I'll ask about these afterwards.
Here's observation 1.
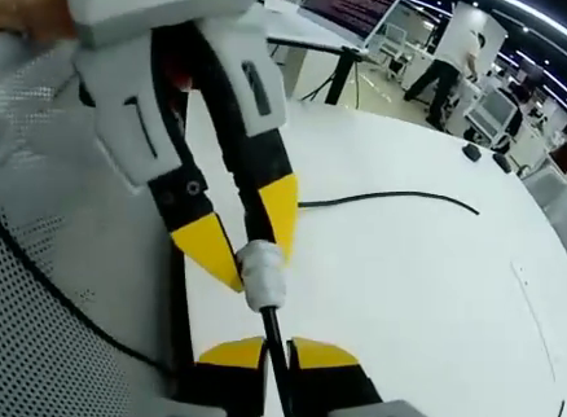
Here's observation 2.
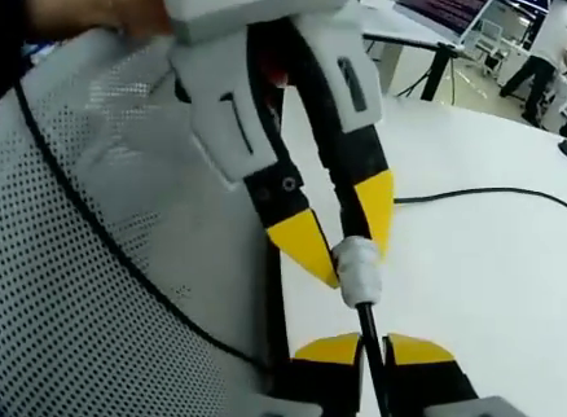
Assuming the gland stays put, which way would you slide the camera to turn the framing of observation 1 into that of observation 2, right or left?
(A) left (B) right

A

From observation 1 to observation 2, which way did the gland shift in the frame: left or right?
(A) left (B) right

B

